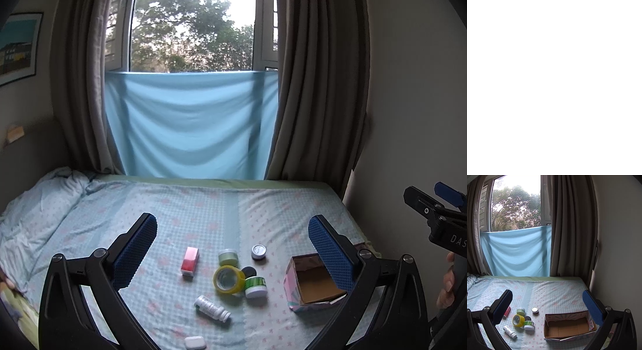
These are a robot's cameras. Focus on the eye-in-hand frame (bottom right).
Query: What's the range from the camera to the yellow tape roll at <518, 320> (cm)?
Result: 43.1
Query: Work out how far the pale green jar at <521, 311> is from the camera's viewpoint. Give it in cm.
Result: 50.1
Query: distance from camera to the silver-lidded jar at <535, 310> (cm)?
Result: 54.7
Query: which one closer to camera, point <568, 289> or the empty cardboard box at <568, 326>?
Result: empty cardboard box at <568, 326>
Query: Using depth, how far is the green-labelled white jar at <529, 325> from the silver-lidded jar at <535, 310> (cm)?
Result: 14.9
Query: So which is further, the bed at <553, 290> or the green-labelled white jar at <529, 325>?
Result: bed
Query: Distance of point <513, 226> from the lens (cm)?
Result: 101.4
